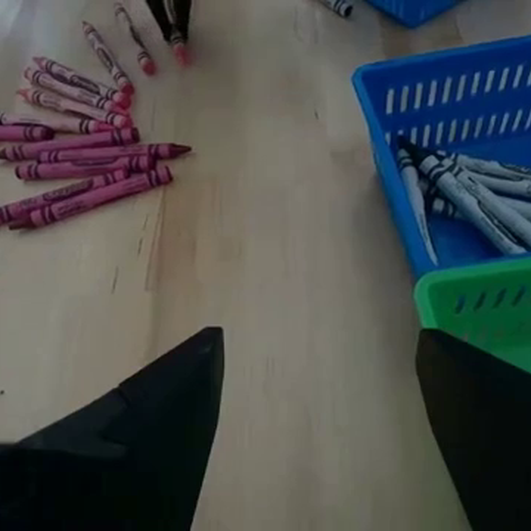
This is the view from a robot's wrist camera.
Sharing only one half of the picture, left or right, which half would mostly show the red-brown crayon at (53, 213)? left
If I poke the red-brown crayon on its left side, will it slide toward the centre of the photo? yes
